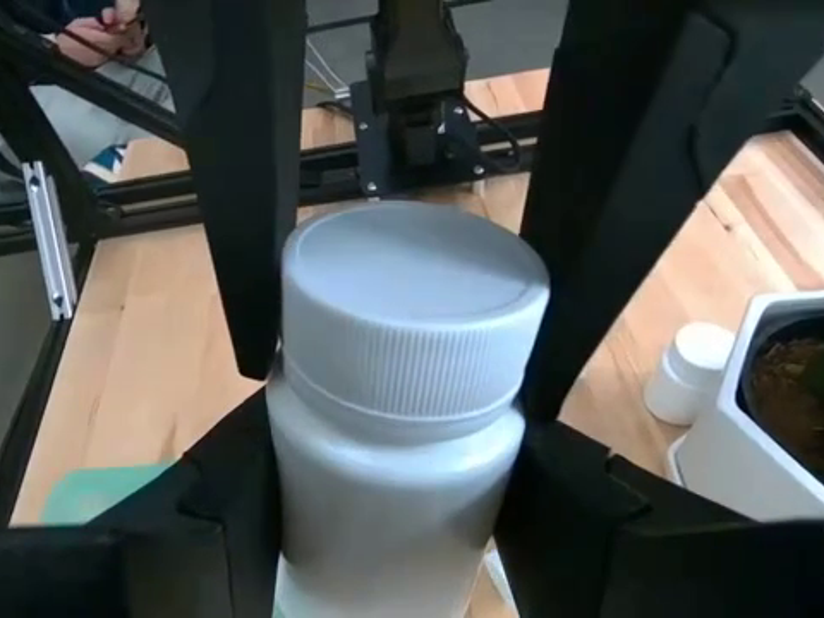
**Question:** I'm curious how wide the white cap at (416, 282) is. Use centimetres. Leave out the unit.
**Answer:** 3.2

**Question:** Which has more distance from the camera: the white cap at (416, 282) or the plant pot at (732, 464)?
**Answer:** plant pot

